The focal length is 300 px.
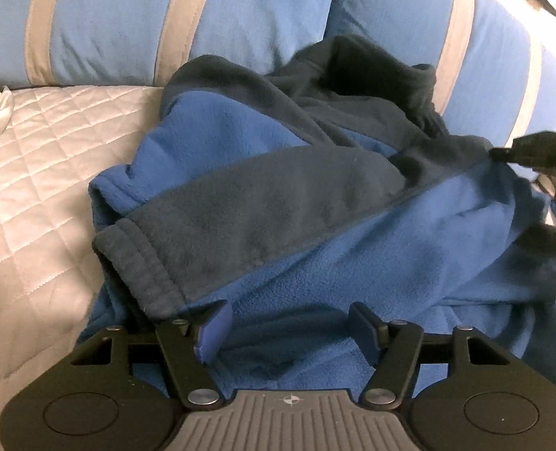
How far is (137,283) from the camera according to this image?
121 mm

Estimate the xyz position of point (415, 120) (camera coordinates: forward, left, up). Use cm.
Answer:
(35.0, -18.1, 14.3)

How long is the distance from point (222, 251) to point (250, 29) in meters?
0.305

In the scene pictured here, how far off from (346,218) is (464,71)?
1.300 ft

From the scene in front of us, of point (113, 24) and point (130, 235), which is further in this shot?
point (113, 24)

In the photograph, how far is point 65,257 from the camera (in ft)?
0.565

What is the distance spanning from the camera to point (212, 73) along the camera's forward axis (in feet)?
0.833

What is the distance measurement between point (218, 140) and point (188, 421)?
177 millimetres

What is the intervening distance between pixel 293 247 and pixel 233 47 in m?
0.293

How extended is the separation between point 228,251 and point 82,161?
0.684 feet

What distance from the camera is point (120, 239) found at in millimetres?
126

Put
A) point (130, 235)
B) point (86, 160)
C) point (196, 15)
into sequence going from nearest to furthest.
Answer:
point (130, 235) < point (86, 160) < point (196, 15)

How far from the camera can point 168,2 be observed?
0.263m

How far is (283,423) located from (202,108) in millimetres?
210

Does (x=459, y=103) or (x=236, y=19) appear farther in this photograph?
(x=459, y=103)

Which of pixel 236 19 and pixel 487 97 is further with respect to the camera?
pixel 487 97

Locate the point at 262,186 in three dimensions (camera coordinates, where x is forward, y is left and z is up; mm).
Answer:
(168, 9, 22)

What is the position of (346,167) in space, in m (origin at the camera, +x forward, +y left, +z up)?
(0.201, -0.047, 0.040)

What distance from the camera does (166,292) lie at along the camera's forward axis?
0.408 feet

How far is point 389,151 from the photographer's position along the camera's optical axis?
11.63 inches

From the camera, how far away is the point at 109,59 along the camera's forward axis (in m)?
0.291

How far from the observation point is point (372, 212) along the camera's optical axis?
0.187 metres

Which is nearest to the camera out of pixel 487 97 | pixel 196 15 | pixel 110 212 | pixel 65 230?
pixel 110 212
